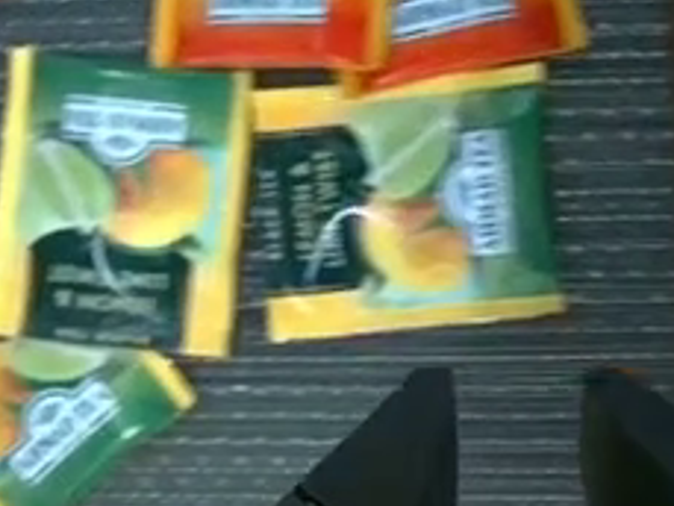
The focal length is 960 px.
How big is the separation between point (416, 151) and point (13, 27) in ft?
0.385

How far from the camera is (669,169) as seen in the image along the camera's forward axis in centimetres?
24.1

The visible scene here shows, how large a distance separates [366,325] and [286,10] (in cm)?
8.4

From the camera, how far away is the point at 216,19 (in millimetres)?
259

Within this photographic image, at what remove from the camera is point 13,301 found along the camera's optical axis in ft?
0.869

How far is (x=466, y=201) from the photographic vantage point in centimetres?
24.5

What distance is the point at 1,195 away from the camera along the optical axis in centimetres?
26.6

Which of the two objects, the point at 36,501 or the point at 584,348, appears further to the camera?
the point at 36,501

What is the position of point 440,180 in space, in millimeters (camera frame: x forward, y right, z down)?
(247, 27, -19)

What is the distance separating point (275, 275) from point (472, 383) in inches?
2.31

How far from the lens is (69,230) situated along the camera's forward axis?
10.35 inches

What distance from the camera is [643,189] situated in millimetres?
242

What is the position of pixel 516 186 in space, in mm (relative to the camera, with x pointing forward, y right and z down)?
(243, 47, -17)

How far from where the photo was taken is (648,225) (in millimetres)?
241

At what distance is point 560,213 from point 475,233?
0.92 inches

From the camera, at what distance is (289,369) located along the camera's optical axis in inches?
10.07

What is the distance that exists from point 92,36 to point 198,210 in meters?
0.057

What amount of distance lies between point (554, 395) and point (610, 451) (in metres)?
0.156

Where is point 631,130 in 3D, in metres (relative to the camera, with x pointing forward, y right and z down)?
(0.243, 0.077, -0.032)
